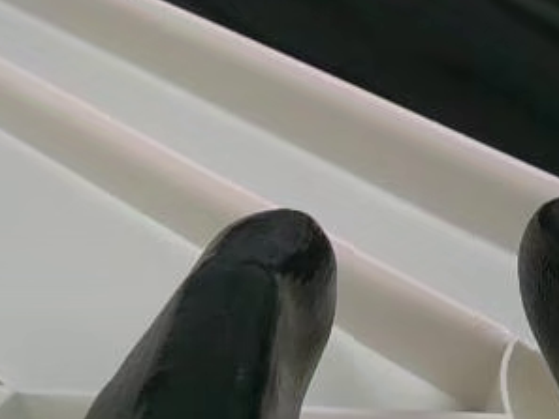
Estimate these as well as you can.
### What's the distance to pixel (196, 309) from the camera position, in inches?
3 inches.

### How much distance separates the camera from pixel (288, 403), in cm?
8 centimetres.

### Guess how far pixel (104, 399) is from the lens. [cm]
7 centimetres.

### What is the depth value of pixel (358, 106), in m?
0.21 metres.

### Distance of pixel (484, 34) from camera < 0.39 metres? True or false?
True.

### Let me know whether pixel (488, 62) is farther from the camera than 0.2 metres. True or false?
True.

